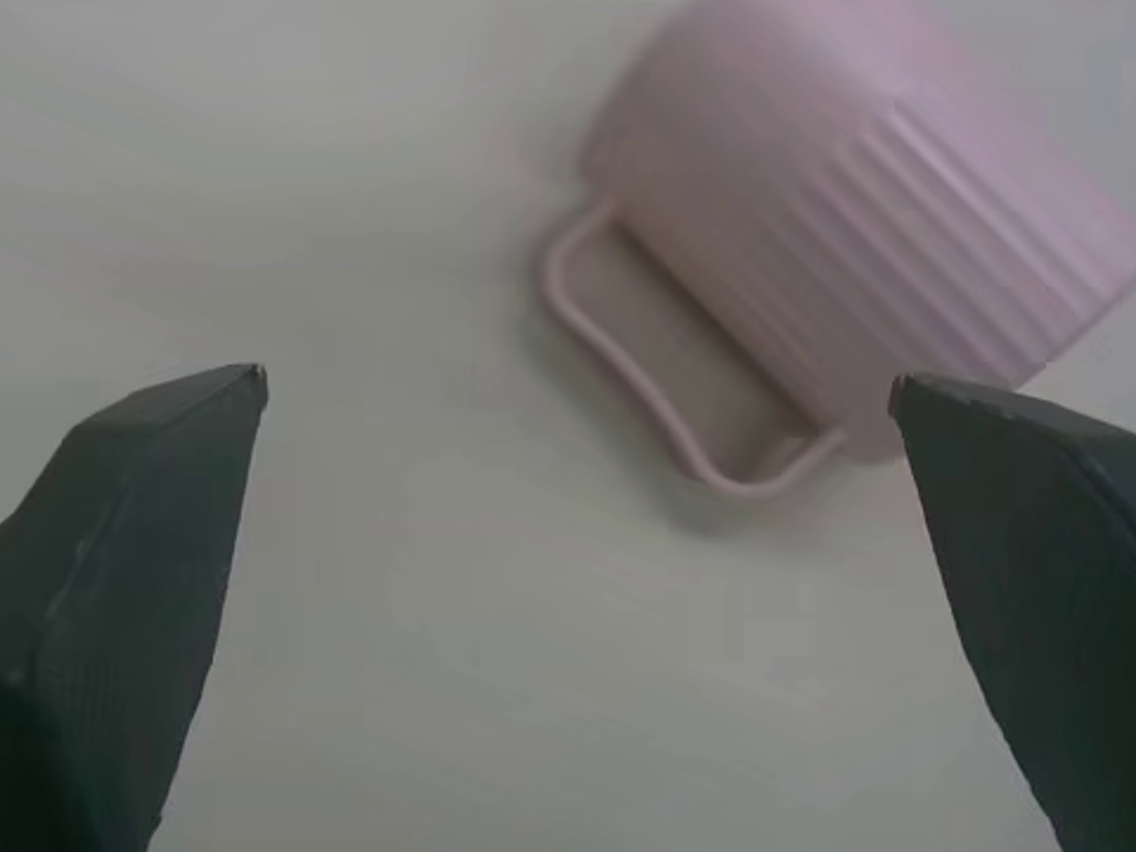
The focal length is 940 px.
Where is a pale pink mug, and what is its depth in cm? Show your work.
Location: (803, 147)
Edge pixels: (646, 410), (979, 77)
Span in the image = sqrt((979 - 646)**2 + (410 - 77)**2) = 471 px
True span ~ 9.3 cm
Distance = focal length * true span / span in the image = 940 * 9.3 / 471 = 18.6 cm
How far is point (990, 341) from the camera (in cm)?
17.3
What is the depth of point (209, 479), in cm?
8.3
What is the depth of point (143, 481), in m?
0.068
